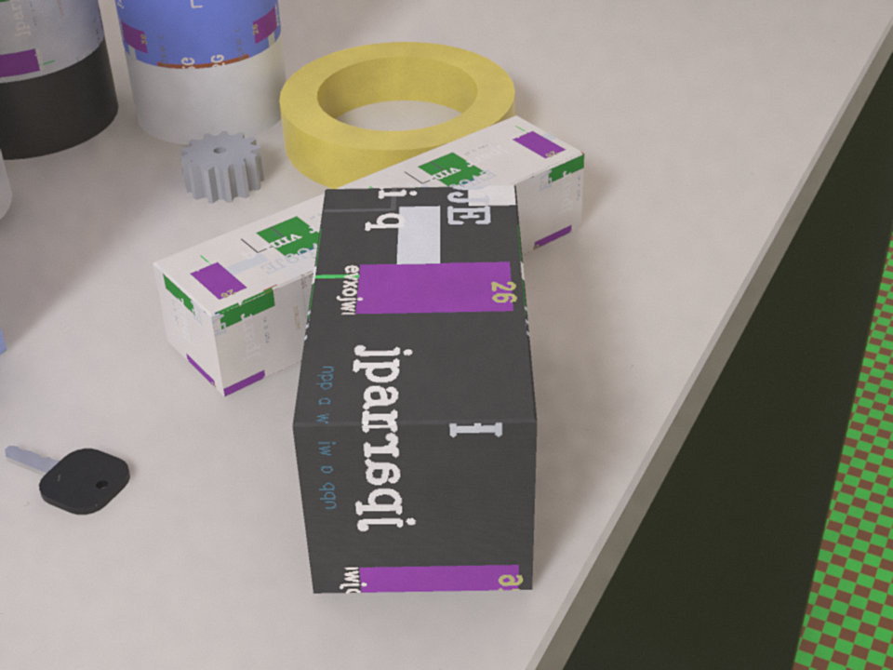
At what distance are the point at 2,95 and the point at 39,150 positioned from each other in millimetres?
32

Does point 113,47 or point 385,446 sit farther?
point 113,47

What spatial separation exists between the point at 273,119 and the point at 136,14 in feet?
0.273

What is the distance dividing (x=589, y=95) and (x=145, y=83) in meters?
0.219

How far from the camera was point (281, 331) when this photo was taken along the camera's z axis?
0.468 metres

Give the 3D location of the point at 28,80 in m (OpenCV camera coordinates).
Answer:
(-0.192, -0.117, 0.587)

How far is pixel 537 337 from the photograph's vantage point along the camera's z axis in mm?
491

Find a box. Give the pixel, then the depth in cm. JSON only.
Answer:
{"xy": [418, 395], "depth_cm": 35.8}

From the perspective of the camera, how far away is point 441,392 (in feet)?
1.176

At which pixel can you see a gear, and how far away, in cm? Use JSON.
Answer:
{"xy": [221, 167], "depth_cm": 56.5}

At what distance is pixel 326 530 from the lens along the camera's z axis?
374 millimetres

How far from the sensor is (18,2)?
1.857 ft

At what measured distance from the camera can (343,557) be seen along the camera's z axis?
1.250ft

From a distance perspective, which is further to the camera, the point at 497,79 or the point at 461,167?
the point at 497,79

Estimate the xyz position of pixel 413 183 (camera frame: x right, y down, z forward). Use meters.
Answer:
(-0.013, -0.060, 0.510)

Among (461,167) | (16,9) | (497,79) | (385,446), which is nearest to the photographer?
(385,446)

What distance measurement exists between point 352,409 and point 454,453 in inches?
1.22

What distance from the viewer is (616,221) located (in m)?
0.554

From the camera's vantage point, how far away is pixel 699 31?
706mm
